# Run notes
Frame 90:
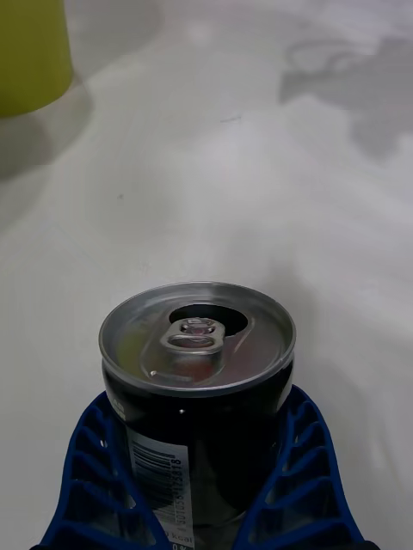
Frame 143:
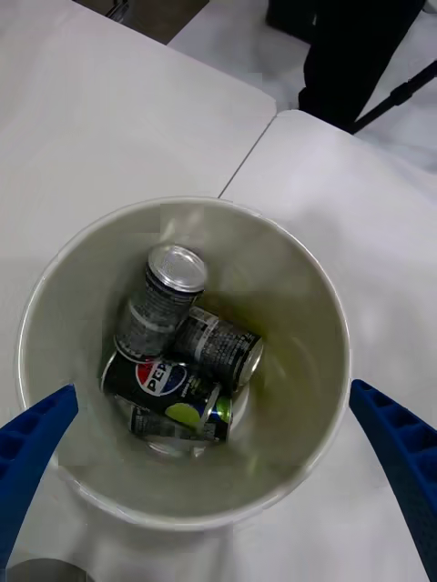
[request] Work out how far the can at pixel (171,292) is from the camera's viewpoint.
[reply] about 0.295 metres
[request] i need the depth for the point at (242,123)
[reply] about 0.601 metres
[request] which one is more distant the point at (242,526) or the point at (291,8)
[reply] the point at (291,8)
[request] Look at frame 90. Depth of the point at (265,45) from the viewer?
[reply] about 0.460 metres
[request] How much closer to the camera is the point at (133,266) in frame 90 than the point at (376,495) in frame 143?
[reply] 0.144 metres
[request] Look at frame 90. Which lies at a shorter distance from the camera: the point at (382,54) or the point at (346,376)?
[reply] the point at (346,376)
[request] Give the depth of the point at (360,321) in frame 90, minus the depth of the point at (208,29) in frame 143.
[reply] -1.390 metres
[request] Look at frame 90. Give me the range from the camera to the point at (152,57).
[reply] about 0.419 metres
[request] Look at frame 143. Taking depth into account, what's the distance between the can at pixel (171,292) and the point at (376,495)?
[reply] about 0.342 metres
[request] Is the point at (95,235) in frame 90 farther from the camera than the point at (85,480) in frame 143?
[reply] yes
